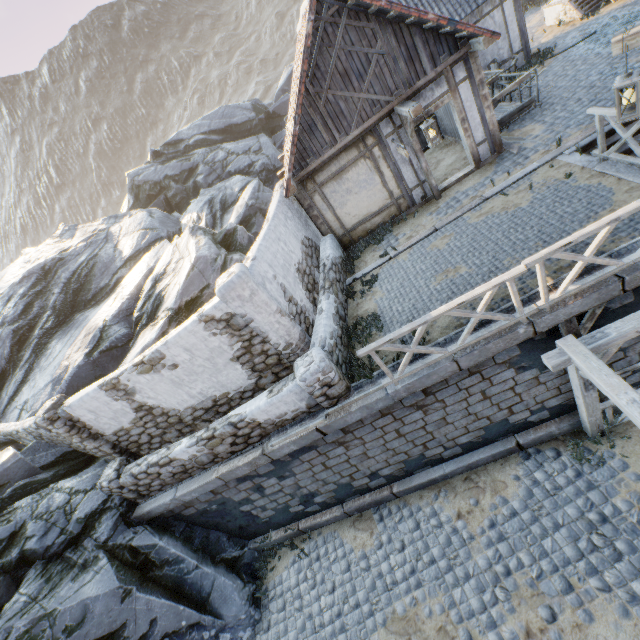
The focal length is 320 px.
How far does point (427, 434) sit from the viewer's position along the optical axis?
7.24 meters

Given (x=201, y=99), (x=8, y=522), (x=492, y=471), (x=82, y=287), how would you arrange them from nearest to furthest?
(x=492, y=471)
(x=8, y=522)
(x=82, y=287)
(x=201, y=99)

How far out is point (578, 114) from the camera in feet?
28.6

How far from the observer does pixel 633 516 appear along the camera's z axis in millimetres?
5672

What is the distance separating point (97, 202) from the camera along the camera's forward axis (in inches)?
2972

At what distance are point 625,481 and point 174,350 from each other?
30.3ft

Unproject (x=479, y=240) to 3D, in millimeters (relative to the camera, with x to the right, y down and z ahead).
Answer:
(3840, -1914, 7703)

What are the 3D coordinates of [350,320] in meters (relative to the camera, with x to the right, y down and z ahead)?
(0.82, 0.01, 8.57)

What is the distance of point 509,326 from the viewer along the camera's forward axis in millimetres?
5754

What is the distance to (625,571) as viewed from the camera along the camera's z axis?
5.33m

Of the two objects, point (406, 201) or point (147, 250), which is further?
point (147, 250)

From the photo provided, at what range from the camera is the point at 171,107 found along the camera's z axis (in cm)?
7419

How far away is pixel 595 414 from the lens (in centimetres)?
611

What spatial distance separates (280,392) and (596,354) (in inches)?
222

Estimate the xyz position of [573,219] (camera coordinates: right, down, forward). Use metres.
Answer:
(5.14, -2.04, 6.49)

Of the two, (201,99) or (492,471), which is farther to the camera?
(201,99)

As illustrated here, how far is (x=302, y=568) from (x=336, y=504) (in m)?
1.83

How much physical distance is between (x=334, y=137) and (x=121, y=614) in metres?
12.7

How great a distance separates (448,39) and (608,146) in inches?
181

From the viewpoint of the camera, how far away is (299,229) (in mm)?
9688

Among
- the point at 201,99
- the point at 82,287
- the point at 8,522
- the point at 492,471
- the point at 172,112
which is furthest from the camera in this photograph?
the point at 172,112

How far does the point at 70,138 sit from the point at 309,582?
106436mm

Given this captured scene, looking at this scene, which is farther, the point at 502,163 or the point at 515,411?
the point at 502,163
